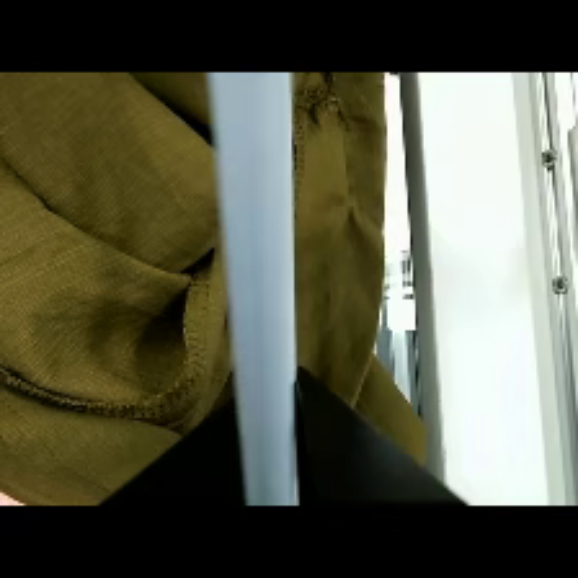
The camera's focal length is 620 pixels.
Estimate the distance from the camera to the point at (532, 205). Use mm. Answer: 332 millimeters.
Need to know the nearer one: the point at (83, 104) or the point at (525, 246). Answer: The point at (83, 104).
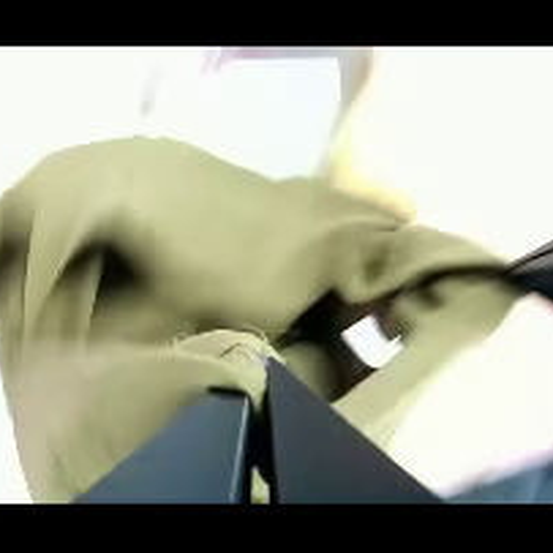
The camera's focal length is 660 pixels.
Estimate the distance from the camera to the point at (540, 126). Use mm. Answer: 603 millimeters.
